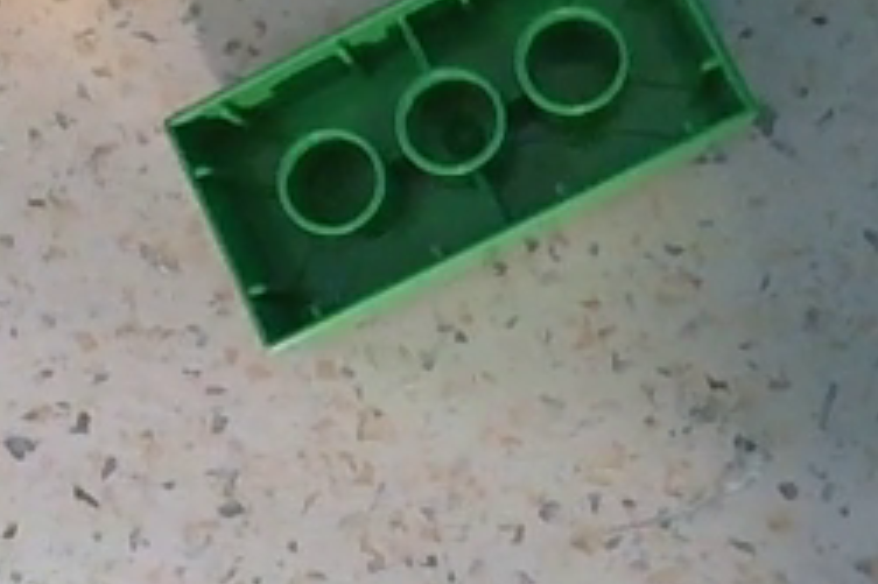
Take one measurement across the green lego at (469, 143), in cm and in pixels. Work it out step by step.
Physical size ≈ 3.1 cm
Edge pixels: (397, 4), (516, 233)
Size in the image = √((516 - 397)² + (233 - 4)²) = 258 px
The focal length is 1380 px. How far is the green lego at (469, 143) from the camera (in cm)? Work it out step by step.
Depth = focal length × physical size / size in the image = 1380 × 3.1 / 258 = 16.6 cm
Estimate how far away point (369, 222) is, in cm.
16.6
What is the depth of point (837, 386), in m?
0.173
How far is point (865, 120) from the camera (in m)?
0.175
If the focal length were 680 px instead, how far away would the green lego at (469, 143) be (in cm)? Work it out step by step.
Depth = focal length × physical size / size in the image = 680 × 3.1 / 258 = 8.2 cm
